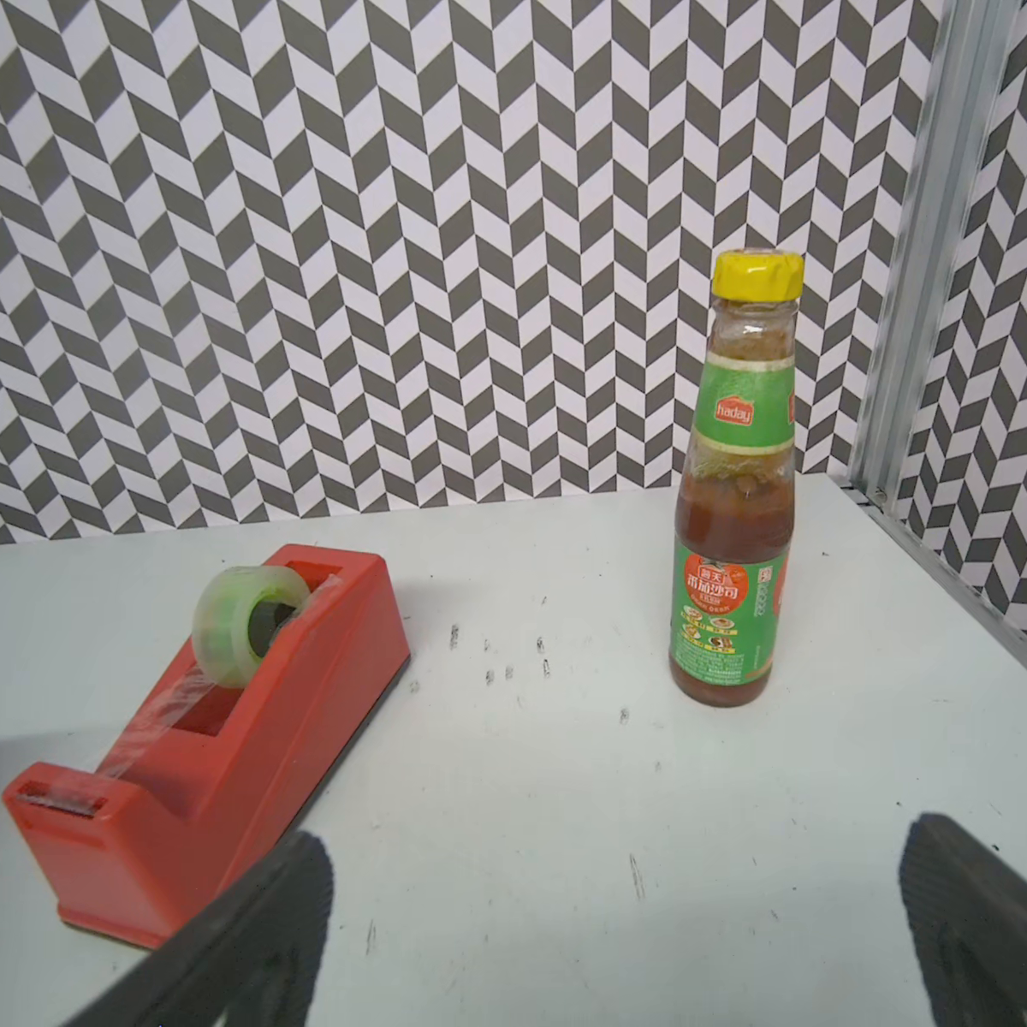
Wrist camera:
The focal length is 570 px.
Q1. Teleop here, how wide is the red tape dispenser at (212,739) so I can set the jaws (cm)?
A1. 7.8cm

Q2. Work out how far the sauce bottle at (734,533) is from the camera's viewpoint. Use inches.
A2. 9.6in

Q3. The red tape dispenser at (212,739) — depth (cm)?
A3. 21.4cm

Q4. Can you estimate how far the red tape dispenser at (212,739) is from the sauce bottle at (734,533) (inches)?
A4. 8.6in

